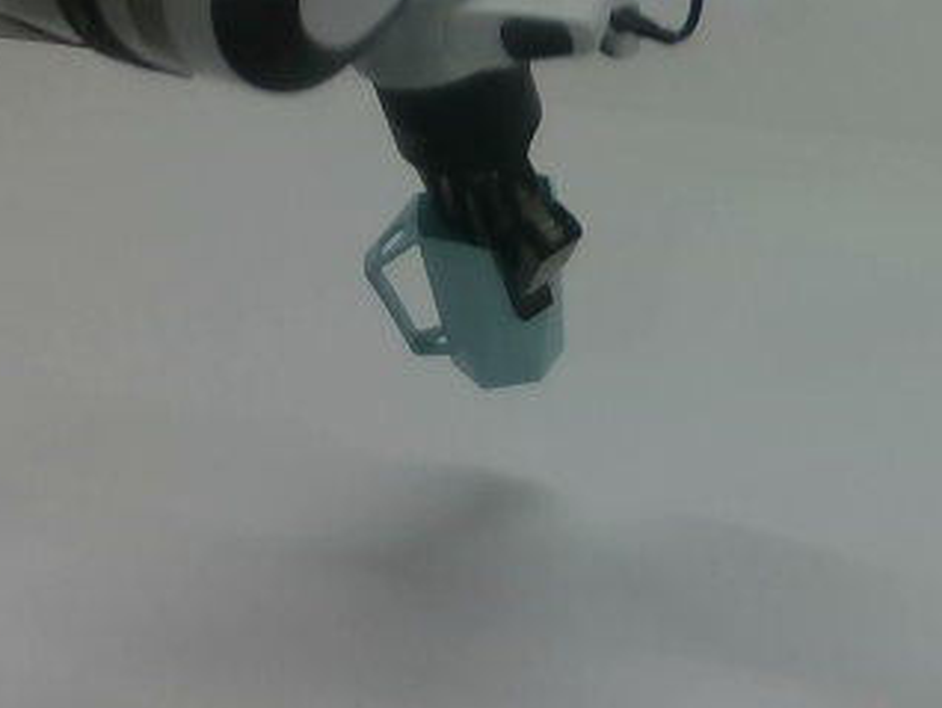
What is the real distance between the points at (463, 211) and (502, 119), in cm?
8.7
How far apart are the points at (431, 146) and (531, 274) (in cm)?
9.2
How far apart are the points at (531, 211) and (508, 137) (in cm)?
4.0
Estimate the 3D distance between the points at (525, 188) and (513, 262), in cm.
6.3
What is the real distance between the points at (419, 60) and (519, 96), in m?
0.065
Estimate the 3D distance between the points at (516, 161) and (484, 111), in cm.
3.7
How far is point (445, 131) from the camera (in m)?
0.844
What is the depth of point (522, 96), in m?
0.858
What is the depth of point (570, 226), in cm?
87.8
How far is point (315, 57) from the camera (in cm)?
71.0
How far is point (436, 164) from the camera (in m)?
0.859
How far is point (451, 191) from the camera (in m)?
0.916
